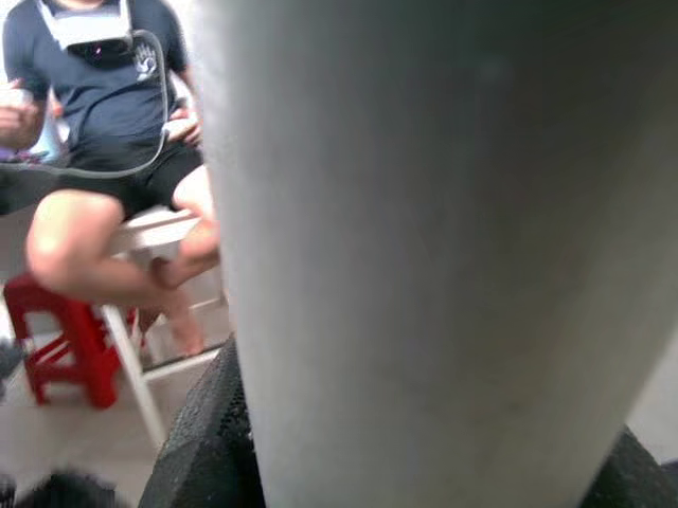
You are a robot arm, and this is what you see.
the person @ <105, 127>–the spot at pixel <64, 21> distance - 231 millimetres.
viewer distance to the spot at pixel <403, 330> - 50 millimetres.
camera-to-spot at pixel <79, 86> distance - 988 millimetres.
